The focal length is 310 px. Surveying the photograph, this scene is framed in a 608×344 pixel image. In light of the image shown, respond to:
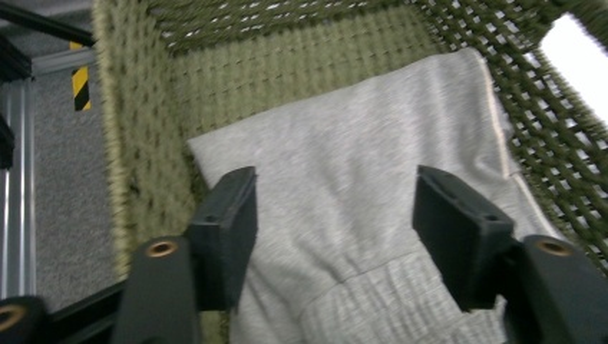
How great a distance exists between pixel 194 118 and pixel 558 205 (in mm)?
283

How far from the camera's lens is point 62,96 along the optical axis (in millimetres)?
1035

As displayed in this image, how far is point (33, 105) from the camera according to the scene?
1.02m

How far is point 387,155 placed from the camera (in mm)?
217

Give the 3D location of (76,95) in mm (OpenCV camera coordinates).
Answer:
(-760, -256, 1035)

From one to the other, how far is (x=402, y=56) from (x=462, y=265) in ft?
0.84

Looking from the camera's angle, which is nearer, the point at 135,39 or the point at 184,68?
the point at 135,39

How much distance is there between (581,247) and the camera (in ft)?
0.68

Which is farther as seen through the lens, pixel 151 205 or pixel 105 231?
pixel 105 231

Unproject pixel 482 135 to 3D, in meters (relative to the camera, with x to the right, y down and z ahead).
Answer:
(0.120, -0.024, 0.207)

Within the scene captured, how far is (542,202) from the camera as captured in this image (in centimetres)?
22.7

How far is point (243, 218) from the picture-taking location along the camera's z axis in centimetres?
8.2

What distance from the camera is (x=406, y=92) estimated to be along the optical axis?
23.9 centimetres

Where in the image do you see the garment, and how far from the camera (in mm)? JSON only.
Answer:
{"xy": [359, 142], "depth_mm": 227}

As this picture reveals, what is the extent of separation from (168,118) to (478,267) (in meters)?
0.20

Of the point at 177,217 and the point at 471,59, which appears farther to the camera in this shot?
the point at 471,59

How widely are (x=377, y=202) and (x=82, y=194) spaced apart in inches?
38.77

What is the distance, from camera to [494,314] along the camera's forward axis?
0.17 m
